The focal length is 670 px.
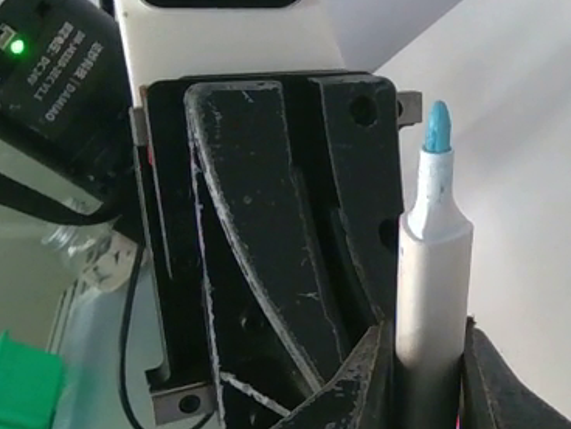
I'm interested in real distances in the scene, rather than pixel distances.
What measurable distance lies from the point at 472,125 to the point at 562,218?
0.525 feet

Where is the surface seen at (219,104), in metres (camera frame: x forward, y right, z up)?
(0.162, -0.014, 0.025)

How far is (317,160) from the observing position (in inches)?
6.68

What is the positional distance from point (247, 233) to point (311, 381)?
0.04 m

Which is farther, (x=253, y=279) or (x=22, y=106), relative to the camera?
(x=22, y=106)

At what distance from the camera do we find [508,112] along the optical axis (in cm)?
55.0

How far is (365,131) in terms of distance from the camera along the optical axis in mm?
170

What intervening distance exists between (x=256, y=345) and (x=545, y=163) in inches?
14.67

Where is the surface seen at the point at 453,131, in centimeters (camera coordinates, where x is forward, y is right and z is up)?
(59.5, 15.2, 7.6)

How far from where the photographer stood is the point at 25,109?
264 millimetres

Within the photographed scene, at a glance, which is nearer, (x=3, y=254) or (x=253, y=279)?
(x=253, y=279)

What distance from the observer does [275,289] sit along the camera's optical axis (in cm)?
15.5

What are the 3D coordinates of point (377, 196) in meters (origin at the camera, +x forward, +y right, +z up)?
(0.168, 0.023, 0.004)

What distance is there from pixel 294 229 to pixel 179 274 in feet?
0.13

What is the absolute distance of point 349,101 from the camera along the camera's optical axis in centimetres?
17.0

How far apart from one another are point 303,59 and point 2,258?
8.646 ft

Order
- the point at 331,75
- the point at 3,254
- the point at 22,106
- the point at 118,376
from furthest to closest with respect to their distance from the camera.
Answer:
the point at 3,254 → the point at 118,376 → the point at 22,106 → the point at 331,75

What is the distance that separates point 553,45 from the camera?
21.74 inches

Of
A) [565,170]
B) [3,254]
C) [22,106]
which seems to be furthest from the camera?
[3,254]

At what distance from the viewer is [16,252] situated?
2664 millimetres

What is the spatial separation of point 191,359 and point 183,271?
0.03 m

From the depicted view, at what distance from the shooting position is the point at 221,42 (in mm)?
187

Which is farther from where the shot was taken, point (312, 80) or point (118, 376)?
point (118, 376)
